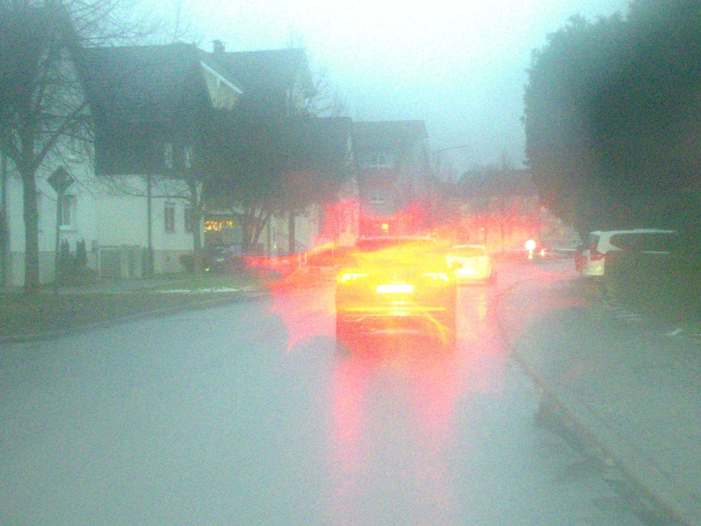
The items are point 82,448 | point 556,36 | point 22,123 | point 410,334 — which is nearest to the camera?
point 82,448

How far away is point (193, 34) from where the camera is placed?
40487 millimetres

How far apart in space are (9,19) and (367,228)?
29.1 feet

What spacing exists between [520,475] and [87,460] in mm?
3055

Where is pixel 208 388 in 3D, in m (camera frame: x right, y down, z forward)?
(-1.48, 1.30, 16.94)

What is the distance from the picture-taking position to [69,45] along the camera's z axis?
29639mm

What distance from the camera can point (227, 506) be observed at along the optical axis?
946 centimetres

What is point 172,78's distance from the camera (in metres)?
38.9

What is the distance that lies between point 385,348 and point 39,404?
8.19 m

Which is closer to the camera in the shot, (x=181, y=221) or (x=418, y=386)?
(x=418, y=386)

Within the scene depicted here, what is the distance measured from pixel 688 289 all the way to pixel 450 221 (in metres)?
4.59

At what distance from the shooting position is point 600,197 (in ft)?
134

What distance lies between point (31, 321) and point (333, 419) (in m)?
14.7

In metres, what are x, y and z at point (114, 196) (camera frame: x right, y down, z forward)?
(-10.45, -2.94, 72.02)

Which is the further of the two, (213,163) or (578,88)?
(213,163)

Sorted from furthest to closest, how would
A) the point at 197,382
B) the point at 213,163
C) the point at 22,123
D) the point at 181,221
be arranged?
the point at 181,221 > the point at 213,163 > the point at 22,123 > the point at 197,382

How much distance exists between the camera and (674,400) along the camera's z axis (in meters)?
15.0

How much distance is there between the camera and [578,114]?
40918 mm

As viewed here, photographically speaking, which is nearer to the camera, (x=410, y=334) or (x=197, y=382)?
(x=197, y=382)

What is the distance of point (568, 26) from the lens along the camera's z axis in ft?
142

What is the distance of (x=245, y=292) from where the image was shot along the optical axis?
52653 mm

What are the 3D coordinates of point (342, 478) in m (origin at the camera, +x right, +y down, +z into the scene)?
(-0.05, 1.41, 10.74)

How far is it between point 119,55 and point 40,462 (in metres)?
31.4
